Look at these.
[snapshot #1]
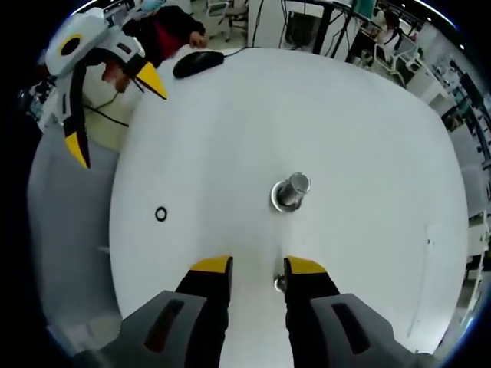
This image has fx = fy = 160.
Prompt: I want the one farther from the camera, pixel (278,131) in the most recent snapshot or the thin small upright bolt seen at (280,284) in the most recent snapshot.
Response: pixel (278,131) in the most recent snapshot

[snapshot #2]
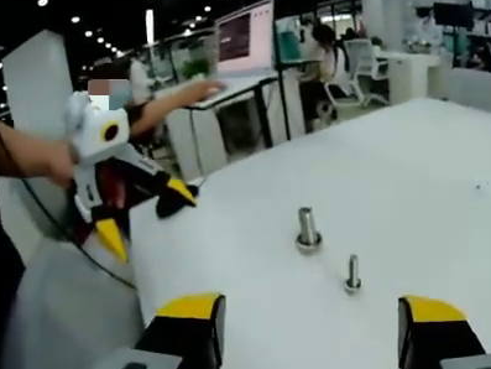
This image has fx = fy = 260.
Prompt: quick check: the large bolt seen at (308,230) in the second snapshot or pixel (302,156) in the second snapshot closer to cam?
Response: the large bolt seen at (308,230) in the second snapshot

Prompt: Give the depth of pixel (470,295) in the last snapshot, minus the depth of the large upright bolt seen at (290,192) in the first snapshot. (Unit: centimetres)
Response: 6.2 cm

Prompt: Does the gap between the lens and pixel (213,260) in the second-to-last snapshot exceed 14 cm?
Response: no

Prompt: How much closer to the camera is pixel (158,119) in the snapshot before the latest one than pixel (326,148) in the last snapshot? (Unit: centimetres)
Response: 40.9 cm

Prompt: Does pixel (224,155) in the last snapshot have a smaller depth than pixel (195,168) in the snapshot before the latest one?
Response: no

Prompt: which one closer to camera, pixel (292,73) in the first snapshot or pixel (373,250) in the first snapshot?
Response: pixel (373,250) in the first snapshot

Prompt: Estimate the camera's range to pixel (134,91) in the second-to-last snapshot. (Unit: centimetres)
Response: around 25.7 cm

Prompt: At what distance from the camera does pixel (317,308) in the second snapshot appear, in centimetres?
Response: around 26.9 cm

